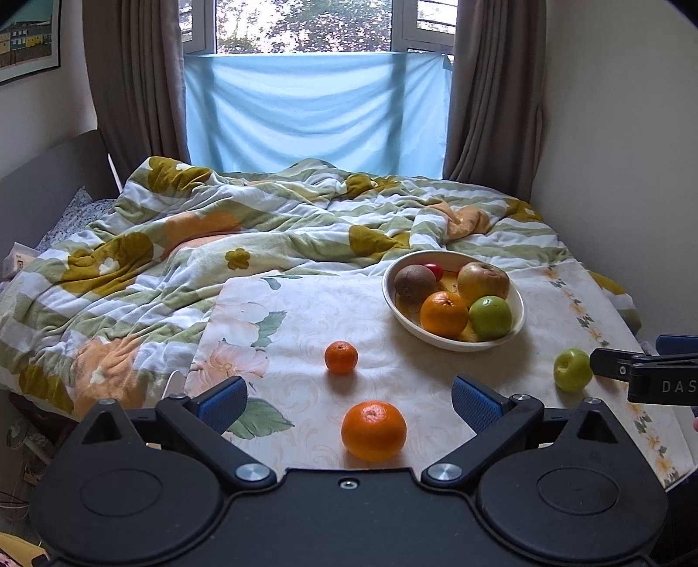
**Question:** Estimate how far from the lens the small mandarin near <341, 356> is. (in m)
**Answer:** It's 0.338 meters away.

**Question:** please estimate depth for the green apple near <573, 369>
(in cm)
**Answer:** Estimated at 30.5 centimeters.

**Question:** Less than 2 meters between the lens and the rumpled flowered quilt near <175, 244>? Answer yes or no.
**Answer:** yes

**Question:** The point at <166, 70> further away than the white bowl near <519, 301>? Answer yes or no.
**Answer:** yes

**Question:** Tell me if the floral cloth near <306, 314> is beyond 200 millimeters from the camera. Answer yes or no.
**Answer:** yes

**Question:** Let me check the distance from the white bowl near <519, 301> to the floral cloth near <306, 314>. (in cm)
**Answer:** Approximately 29.0 centimeters.

